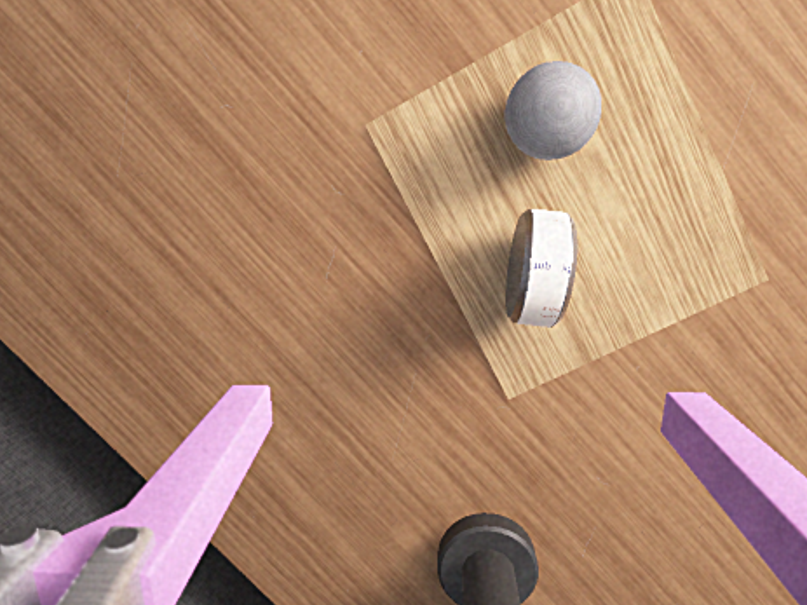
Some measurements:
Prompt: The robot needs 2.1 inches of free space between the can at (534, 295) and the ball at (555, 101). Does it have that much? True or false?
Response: false

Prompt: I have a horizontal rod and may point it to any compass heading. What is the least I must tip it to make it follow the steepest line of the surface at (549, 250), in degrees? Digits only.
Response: 25

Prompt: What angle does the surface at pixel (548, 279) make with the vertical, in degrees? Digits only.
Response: 88

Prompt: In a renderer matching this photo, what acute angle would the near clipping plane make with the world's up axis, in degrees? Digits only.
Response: 77

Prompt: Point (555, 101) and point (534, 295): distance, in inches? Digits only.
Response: 5.0

